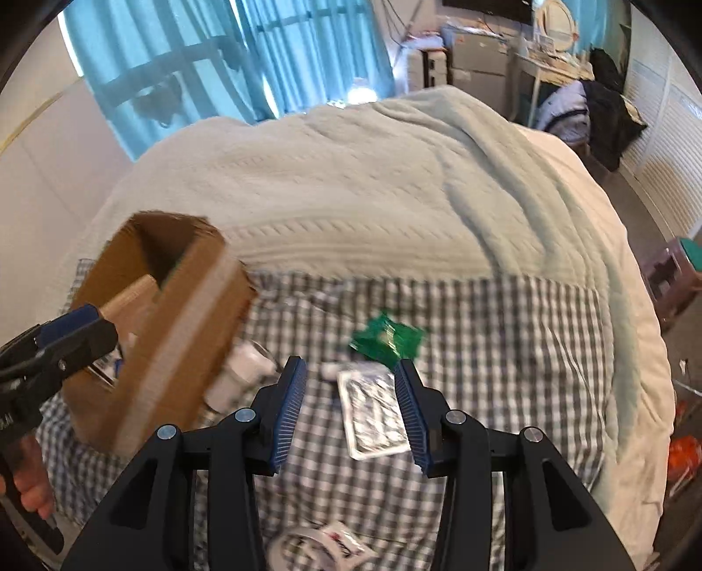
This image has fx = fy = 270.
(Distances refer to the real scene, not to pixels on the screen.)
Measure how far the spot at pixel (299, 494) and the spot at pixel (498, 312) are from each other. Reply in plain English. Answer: Roughly 30.5cm in a straight line.
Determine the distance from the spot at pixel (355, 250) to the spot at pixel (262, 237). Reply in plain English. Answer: Around 13.6cm.
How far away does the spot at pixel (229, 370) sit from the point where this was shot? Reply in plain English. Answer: Roughly 27.6cm.
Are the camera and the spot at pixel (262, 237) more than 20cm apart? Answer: yep
